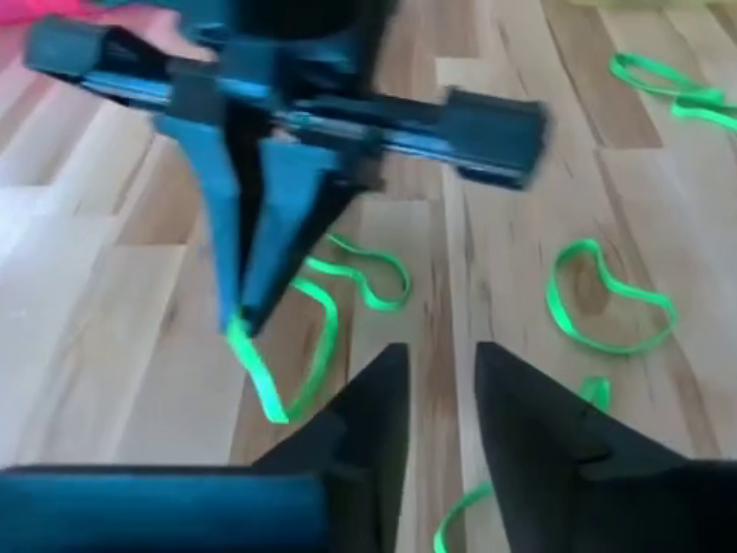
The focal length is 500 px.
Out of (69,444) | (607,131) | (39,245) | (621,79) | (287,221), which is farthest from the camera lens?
(621,79)

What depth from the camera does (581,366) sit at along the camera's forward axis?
0.20 m

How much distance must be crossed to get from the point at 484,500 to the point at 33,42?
0.22 meters

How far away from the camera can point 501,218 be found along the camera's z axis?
25.5 cm

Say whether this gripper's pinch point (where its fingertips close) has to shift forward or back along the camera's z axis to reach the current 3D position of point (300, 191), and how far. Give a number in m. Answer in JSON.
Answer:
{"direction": "forward", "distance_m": 0.058}

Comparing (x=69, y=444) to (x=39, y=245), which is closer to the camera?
(x=69, y=444)

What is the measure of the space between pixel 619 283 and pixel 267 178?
6.42 inches

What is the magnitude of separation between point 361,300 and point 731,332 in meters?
0.16

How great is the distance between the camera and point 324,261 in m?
0.24

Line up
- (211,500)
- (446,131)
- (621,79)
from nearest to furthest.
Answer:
(211,500), (446,131), (621,79)

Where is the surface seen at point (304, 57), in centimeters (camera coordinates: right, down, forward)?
(-2.0, -6.8, 15.6)

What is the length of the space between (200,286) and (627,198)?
22.4 cm

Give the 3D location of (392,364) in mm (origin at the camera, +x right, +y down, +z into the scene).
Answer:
(4, 16, 91)

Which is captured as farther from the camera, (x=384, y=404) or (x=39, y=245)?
(x=39, y=245)

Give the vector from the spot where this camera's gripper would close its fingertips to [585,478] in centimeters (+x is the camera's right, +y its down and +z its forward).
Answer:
(0.7, 0.3, -5.4)

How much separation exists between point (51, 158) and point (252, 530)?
0.34 metres

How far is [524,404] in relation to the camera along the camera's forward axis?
7.3 cm

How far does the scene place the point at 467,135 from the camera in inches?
5.53

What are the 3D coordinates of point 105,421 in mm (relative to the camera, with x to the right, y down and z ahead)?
(-104, 58, 203)

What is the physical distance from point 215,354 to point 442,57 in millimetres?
261

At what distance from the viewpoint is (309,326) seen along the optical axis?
223 millimetres

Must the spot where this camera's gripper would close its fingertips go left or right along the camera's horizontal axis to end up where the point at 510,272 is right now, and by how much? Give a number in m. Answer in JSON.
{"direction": "right", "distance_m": 0.050}

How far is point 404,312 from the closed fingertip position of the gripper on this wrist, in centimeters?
11.6

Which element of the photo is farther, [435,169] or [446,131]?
[435,169]

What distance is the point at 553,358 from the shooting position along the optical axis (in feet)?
0.67

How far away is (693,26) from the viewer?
14.17 inches

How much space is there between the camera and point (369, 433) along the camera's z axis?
0.07 m
